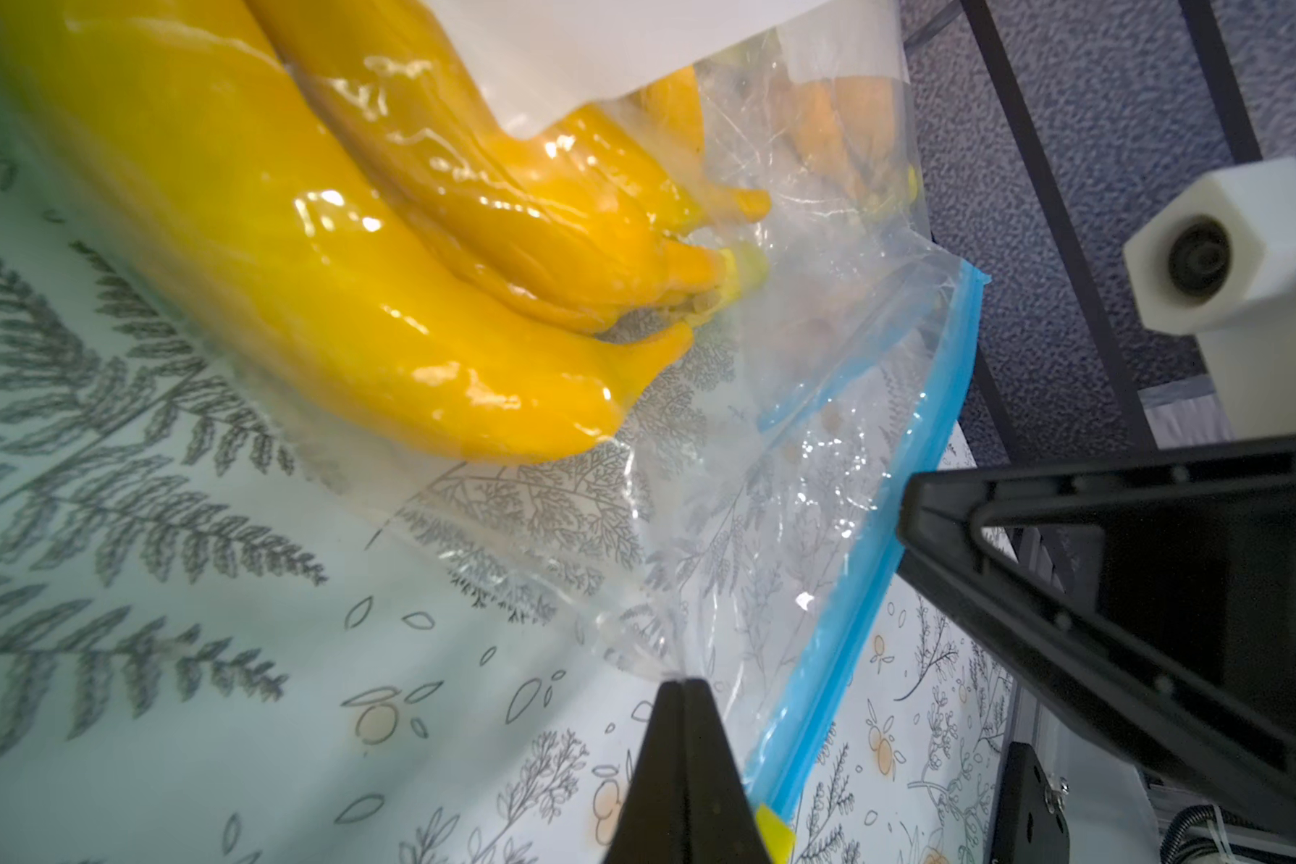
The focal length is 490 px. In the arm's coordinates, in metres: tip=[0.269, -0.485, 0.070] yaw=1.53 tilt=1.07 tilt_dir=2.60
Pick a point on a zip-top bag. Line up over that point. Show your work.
Zip-top bag: at (756, 522)
Going straight down, the gripper lands at: (556, 690)
Error right in the picture: about 0.082 m
Error up in the picture: about 0.053 m
Picture right, in the arm's axes = (cos(yaw), sin(yaw)) = (cos(1.53), sin(1.53)) = (0.041, 0.999)
Picture up, in the arm's axes = (-sin(yaw), cos(yaw)) = (-0.999, 0.041)
Move = error right * picture right + error up * picture up = 0.082 * (0.041, 0.999) + 0.053 * (-0.999, 0.041) = (-0.050, 0.084) m
Target = tip + move = (0.269, -0.485) + (-0.050, 0.084) = (0.219, -0.401) m
Distance to move = sqrt((-0.050)^2 + 0.084^2) = 0.098 m
Already lined up (within 0.02 m)? 0.098 >= 0.02, so no
